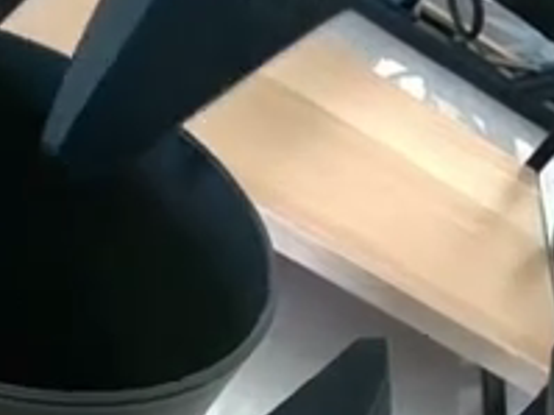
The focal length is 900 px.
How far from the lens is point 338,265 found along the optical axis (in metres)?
0.327

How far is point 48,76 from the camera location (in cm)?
14.4

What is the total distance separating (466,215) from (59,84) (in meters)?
0.293

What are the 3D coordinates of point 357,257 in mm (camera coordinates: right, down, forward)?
(30, 18, 328)

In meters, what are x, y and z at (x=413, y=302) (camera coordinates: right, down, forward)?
(0.051, 0.035, 0.326)

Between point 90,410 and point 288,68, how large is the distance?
35.3 centimetres

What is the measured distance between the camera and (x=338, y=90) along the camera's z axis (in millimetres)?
449

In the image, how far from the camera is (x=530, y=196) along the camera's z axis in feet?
1.556

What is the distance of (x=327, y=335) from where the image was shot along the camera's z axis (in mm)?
343

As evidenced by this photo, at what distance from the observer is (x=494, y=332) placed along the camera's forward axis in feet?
1.093

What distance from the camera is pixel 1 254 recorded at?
163 mm

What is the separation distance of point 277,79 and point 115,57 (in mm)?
302

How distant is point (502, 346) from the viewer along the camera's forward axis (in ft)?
1.074

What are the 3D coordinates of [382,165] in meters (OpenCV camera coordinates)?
(0.049, -0.019, 0.406)

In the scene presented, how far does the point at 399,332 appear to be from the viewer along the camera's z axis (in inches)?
14.53
